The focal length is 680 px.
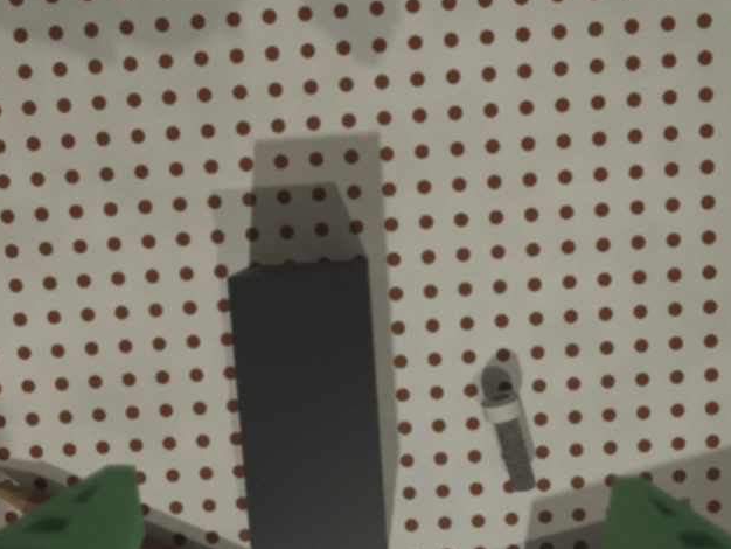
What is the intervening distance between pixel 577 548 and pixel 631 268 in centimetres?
9.4

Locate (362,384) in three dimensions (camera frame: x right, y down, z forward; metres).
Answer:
(-0.001, 0.030, 0.187)

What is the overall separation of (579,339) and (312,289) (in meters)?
0.091

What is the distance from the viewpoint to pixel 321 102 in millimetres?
211

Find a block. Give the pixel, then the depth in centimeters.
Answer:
[308,407], 18.8 centimeters

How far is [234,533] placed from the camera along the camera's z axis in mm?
226

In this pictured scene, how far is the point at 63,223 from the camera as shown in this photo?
0.708ft

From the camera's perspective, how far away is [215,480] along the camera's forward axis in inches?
8.82

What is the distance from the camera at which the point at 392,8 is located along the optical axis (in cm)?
20.7

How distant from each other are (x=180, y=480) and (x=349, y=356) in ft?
0.269

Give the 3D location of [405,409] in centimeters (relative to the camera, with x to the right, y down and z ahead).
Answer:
(1.3, 4.4, 22.1)

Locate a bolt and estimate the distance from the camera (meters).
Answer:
(510, 437), 0.211 meters

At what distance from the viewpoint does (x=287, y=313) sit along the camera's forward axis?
185 mm

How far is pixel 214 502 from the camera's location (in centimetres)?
22.5

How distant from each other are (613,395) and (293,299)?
110 mm

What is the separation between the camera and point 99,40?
21.0 cm
